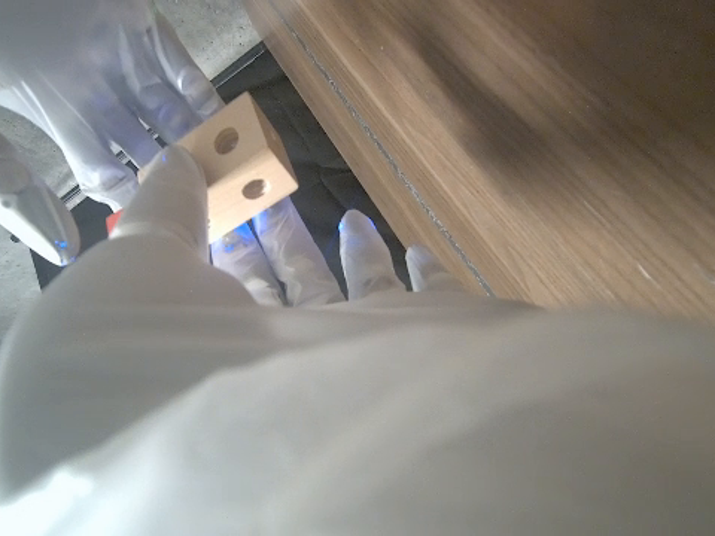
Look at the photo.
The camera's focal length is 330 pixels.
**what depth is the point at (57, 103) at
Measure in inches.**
About 5.5 in.

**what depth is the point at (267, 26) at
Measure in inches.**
About 24.5 in.

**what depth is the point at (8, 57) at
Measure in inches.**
About 4.7 in.

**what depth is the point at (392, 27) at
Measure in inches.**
About 8.6 in.

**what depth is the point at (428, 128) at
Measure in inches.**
About 10.2 in.

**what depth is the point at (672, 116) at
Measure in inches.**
About 4.3 in.

